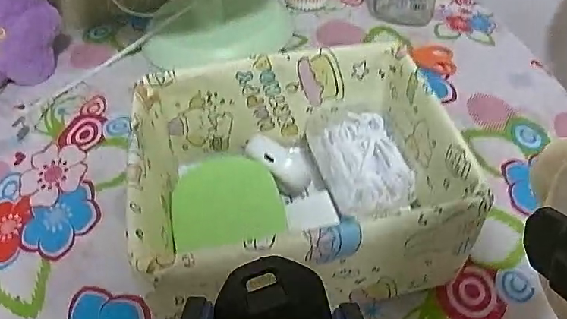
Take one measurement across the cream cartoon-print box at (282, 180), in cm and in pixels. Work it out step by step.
Real span ≈ 19.8 cm
Edges: (127, 196), (475, 161)
Span in the image = sqrt((475 - 127)^2 + (196 - 161)^2) = 350 px
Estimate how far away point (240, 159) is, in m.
0.33
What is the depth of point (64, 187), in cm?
38.5
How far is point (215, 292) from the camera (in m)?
0.24
